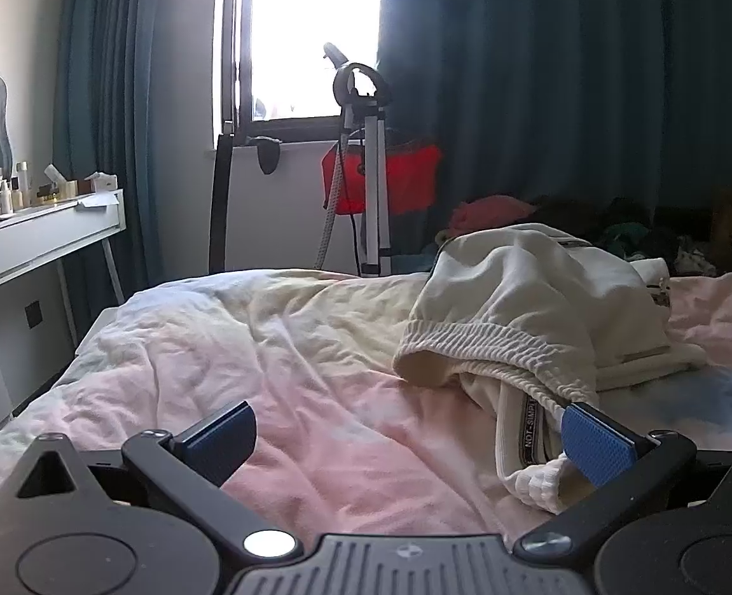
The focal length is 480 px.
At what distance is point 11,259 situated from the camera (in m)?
1.07

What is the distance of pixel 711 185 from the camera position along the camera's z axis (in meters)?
1.58

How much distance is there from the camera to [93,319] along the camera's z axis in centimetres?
184.6

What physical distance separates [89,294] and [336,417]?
1817mm

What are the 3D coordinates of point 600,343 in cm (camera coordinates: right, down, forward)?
(23.8, 4.9, 44.6)

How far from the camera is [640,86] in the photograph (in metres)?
1.49

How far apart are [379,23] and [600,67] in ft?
2.77

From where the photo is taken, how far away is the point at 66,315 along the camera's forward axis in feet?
6.06

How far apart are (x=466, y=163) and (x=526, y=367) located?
56.15 inches

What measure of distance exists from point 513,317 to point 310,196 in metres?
1.50

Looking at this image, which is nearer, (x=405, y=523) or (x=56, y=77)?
(x=405, y=523)

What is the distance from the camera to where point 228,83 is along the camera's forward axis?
1.77 m

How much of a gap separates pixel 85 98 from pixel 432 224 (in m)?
1.53

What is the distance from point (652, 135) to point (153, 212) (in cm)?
203.4

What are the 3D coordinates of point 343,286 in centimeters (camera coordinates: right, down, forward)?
(-3.4, -1.7, 71.5)

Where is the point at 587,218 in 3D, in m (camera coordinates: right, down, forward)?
(0.684, -0.244, 1.358)

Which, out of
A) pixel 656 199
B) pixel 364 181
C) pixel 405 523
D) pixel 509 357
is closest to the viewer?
pixel 405 523

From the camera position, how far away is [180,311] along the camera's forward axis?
23.93 inches

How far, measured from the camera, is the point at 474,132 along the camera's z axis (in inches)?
63.34

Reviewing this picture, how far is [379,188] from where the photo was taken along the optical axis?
131.8cm

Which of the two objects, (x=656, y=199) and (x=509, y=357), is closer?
(x=509, y=357)

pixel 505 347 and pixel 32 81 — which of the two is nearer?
pixel 505 347

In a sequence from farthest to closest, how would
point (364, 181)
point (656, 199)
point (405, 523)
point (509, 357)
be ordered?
1. point (656, 199)
2. point (364, 181)
3. point (509, 357)
4. point (405, 523)
